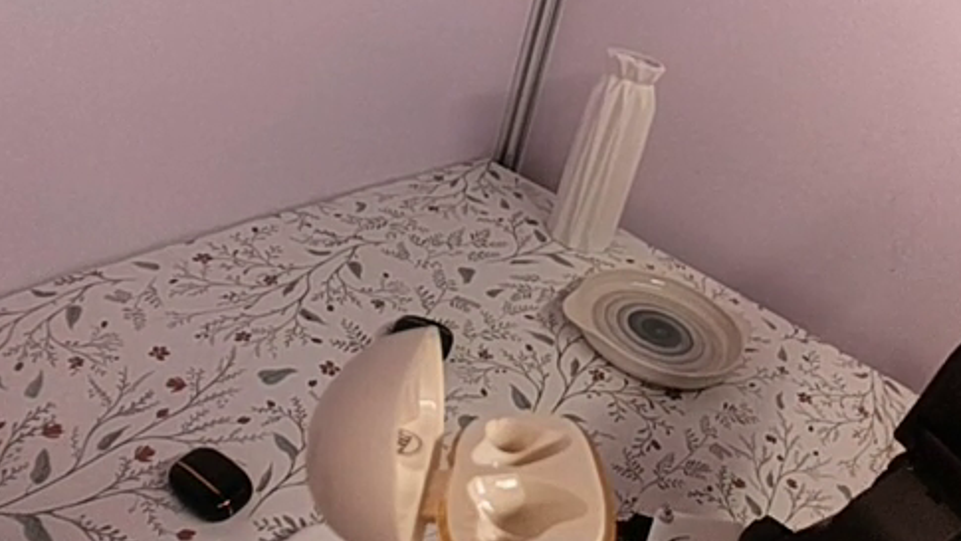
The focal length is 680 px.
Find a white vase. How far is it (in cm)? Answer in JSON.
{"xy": [607, 147], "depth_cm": 76.0}
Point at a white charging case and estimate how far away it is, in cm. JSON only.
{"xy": [520, 506], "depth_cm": 8.2}
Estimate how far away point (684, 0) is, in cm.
82.4
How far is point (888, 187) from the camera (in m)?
0.727
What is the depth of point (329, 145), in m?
0.746
